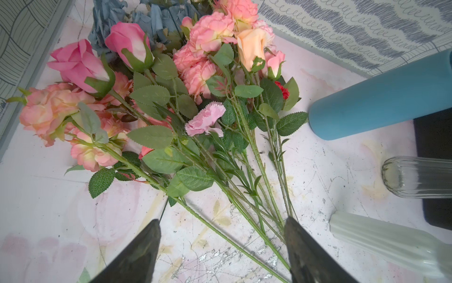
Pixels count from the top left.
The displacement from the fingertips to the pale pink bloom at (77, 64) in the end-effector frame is 154 mm to the left, 77 mm up and 120 mm forward.
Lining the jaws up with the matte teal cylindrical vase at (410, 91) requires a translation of 273 mm to the right and 40 mm up.
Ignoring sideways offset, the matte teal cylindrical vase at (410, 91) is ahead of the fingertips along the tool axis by 170 mm.
